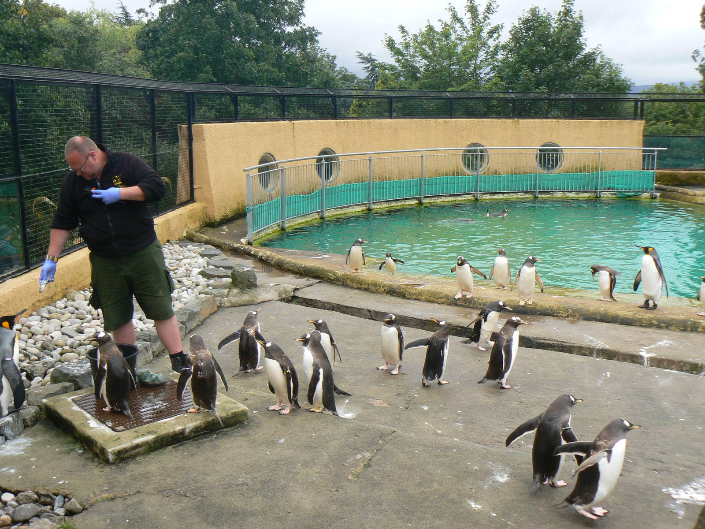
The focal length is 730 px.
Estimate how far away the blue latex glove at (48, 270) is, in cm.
495.0
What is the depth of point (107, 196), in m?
4.875
